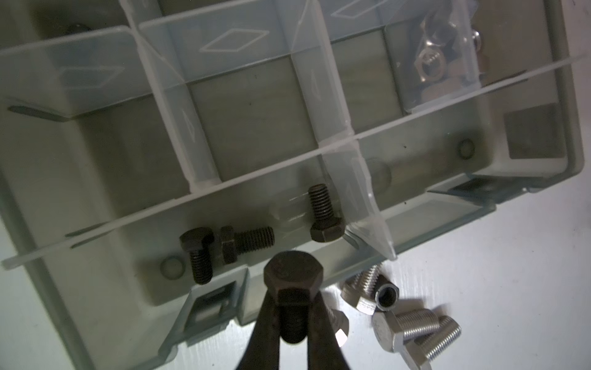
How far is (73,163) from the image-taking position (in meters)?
0.12

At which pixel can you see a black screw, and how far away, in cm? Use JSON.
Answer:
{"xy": [292, 285], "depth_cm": 7.6}

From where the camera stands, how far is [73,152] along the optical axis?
12.1 centimetres

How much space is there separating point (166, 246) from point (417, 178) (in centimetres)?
19.0

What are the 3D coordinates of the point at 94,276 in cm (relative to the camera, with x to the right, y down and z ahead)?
(-10.6, 4.5, 10.8)

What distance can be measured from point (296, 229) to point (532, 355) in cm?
26.6

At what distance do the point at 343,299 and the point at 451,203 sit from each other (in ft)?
0.32

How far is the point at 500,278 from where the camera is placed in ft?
0.61

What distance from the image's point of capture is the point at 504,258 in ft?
0.61

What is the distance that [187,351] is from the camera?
0.480 ft

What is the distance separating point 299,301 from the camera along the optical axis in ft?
0.25

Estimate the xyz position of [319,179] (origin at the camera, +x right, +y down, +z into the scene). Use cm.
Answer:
(1.8, -0.3, 15.1)

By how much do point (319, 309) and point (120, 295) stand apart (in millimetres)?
121

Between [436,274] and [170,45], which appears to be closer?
[170,45]

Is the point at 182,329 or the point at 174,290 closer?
the point at 182,329

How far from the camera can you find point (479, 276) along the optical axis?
0.18 metres

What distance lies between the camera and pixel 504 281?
0.617ft

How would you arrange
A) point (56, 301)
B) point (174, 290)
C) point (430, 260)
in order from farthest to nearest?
point (430, 260)
point (174, 290)
point (56, 301)
